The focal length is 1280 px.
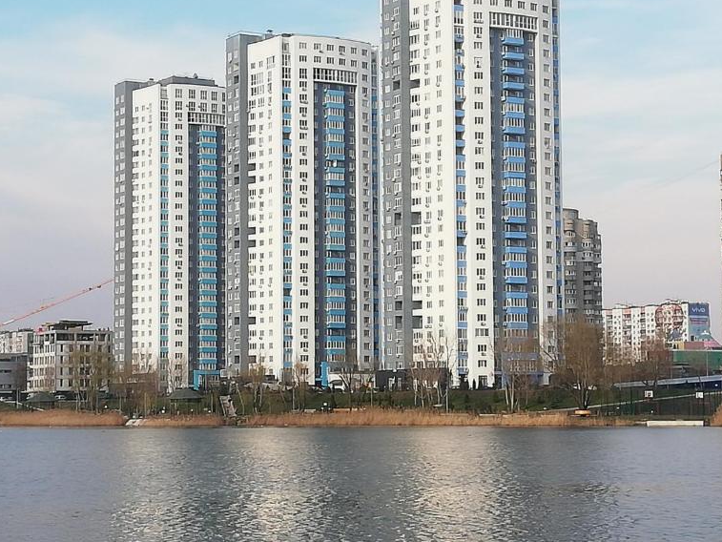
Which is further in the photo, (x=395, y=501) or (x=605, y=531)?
(x=395, y=501)

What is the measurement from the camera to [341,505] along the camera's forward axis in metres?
75.6

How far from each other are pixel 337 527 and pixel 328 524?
1.28 metres

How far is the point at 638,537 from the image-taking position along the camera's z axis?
5978cm

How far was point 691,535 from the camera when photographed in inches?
2366

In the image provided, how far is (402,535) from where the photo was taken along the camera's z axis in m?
61.8

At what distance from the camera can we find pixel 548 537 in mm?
60373

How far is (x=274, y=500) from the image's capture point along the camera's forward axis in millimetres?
79205

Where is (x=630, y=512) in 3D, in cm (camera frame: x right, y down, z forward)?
(1464, 1312, 6938)

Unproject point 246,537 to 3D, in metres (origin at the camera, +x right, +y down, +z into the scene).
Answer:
(-5.55, 12.94, 62.09)

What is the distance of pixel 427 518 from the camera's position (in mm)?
68131

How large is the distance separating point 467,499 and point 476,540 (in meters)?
17.6

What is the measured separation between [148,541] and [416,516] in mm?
15398

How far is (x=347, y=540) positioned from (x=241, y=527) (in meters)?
8.07

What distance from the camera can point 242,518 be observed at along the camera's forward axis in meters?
69.8

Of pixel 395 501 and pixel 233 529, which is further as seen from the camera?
pixel 395 501

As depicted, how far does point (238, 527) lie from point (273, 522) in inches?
94.9

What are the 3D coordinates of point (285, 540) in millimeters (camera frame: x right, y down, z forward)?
(-3582, 12818, 60841)

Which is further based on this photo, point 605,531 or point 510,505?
point 510,505

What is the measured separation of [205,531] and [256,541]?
16.4 ft

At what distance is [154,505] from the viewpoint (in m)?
78.0
